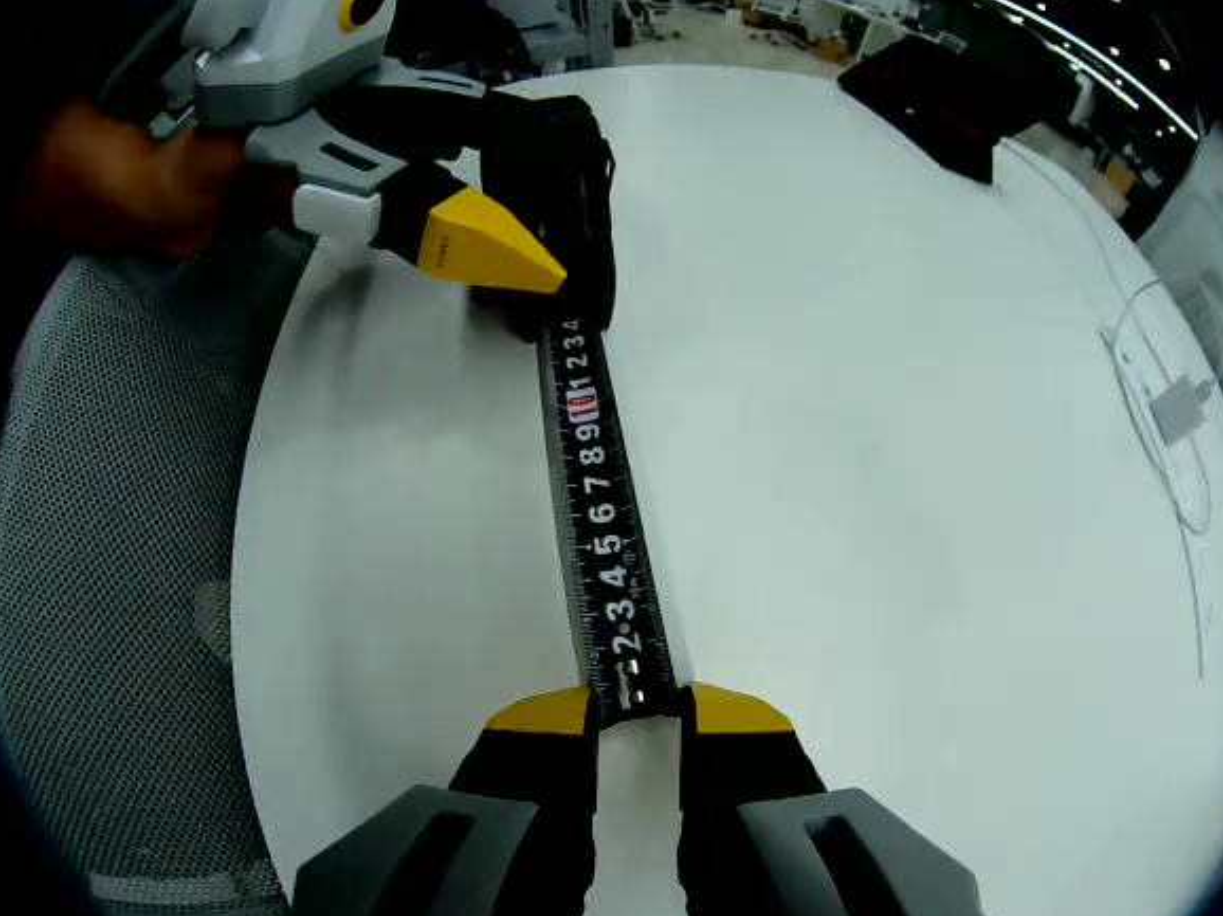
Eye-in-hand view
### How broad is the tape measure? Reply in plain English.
I'd put it at 0.024m.

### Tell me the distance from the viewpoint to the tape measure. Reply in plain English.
0.121m or so.

